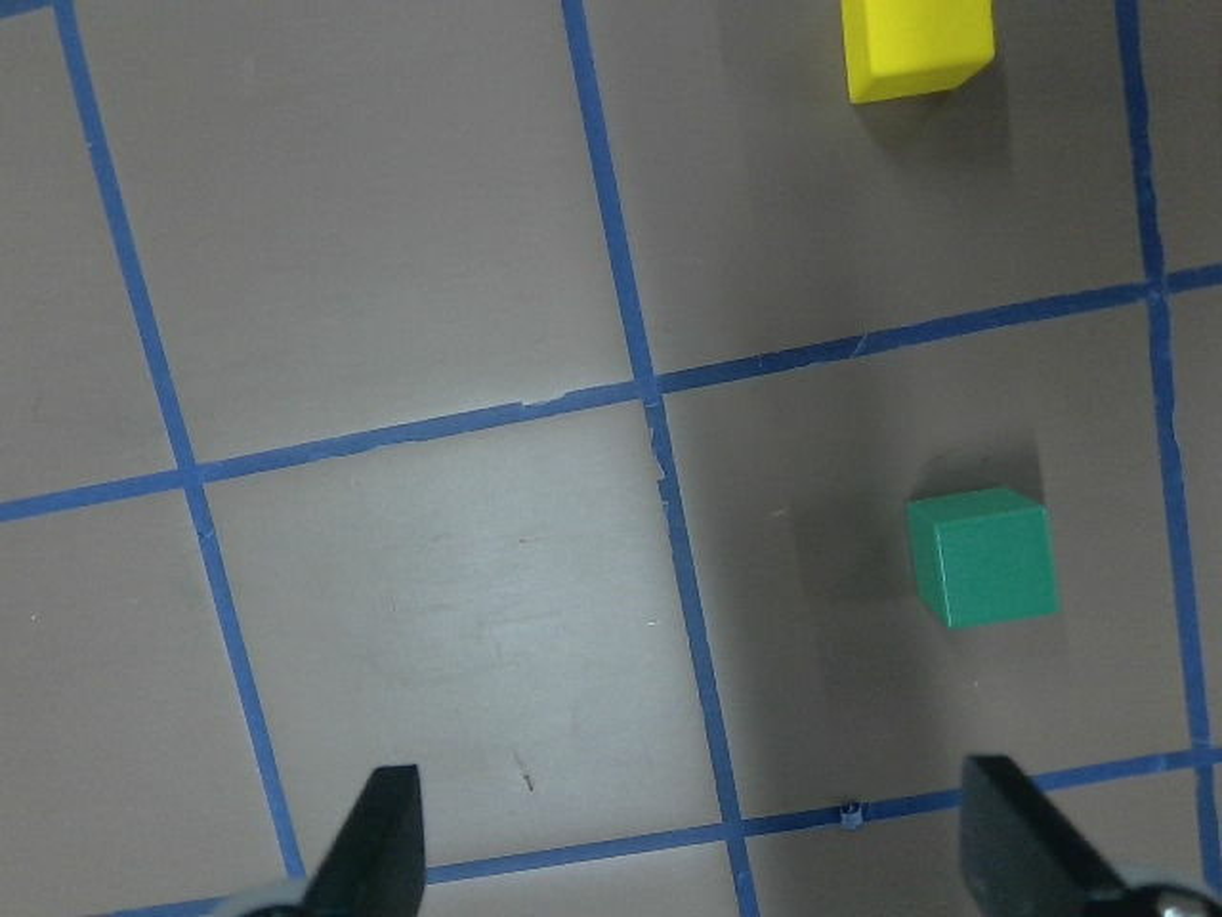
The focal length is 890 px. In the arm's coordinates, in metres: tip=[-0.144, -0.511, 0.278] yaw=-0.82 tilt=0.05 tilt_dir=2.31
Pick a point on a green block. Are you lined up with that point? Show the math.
Green block: pixel (982, 543)
Where the gripper would land: (675, 513)
Gap right in the picture ≈ 0.133 m
Gap up in the picture ≈ -0.007 m
Picture right, in the arm's axes = (cos(yaw), sin(yaw)) = (cos(-0.82), sin(-0.82)) = (0.682, -0.731)
Picture up, in the arm's axes = (-sin(yaw), cos(yaw)) = (0.731, 0.682)
Move = gap right * picture right + gap up * picture up = 0.133 * (0.682, -0.731) + (-0.007) * (0.731, 0.682) = (0.086, -0.102) m
Target = tip + move = (-0.144, -0.511) + (0.086, -0.102) = (-0.058, -0.613) m
Length of the move = sqrt(0.086^2 + (-0.102)^2) = 0.133 m
Lined up (within 0.02 m)? 0.133 >= 0.02, so no
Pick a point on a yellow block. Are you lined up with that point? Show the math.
Yellow block: pixel (905, 46)
Where the gripper would land: (675, 513)
Gap right in the picture ≈ 0.094 m
Gap up in the picture ≈ 0.199 m
Picture right, in the arm's axes = (cos(yaw), sin(yaw)) = (cos(-0.82), sin(-0.82)) = (0.682, -0.731)
Picture up, in the arm's axes = (-sin(yaw), cos(yaw)) = (0.731, 0.682)
Move = gap right * picture right + gap up * picture up = 0.094 * (0.682, -0.731) + 0.199 * (0.731, 0.682) = (0.210, 0.067) m
Target = tip + move = (-0.144, -0.511) + (0.210, 0.067) = (0.066, -0.444) m
Length of the move = sqrt(0.210^2 + 0.067^2) = 0.220 m
Lined up (within 0.02 m)? 0.220 >= 0.02, so no
